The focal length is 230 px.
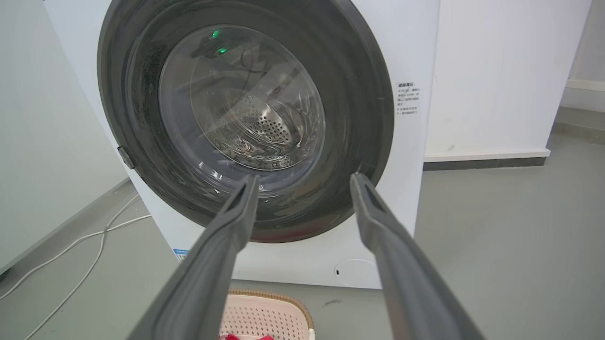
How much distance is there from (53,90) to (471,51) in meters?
1.566

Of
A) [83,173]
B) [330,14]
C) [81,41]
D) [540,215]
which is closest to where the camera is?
[330,14]

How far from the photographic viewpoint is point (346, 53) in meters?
0.289

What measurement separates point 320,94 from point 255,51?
124 mm

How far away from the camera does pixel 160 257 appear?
82.2 cm

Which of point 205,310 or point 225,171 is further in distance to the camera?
point 225,171

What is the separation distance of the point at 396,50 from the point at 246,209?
309 mm

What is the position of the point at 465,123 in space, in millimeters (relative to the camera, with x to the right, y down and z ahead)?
(626, -167, 879)

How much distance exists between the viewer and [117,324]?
2.024 feet

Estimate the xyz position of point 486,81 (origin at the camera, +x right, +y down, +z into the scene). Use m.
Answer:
(0.641, -0.298, 0.791)

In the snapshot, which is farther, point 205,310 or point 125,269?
point 125,269

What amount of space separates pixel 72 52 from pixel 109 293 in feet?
2.337

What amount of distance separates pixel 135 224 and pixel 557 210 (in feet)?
5.186

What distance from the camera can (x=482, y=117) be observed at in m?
0.854

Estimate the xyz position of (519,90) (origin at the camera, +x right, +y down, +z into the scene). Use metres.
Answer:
(0.756, -0.269, 0.784)

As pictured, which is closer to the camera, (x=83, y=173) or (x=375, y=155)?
(x=375, y=155)

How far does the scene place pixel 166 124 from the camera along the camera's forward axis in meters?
0.431

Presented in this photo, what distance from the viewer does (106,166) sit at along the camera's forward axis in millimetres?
1140

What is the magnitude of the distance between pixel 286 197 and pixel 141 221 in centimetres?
92.4

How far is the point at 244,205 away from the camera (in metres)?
0.094

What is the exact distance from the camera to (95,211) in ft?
3.635

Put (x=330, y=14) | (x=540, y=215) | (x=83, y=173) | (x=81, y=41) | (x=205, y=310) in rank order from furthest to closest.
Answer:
(x=83, y=173)
(x=540, y=215)
(x=81, y=41)
(x=330, y=14)
(x=205, y=310)

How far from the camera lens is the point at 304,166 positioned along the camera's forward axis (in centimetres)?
43.2
